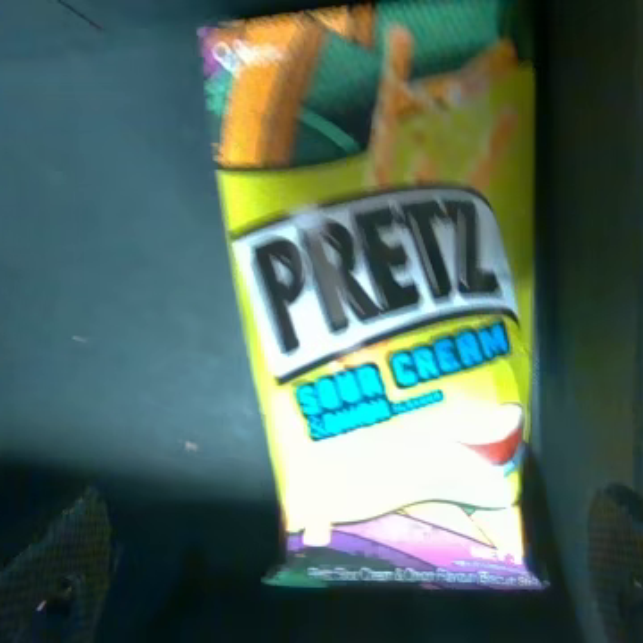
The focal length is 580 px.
To aim at the yellow packet near column 372, row 95, where should the TCP go, across and up or down?
1) 7 millimetres right, 63 millimetres up
2) 7 millimetres right, 63 millimetres down
1
Does the TCP fall short of the yellow packet near column 372, row 95 after 36 millimetres along its heading?
1) Yes
2) No
1
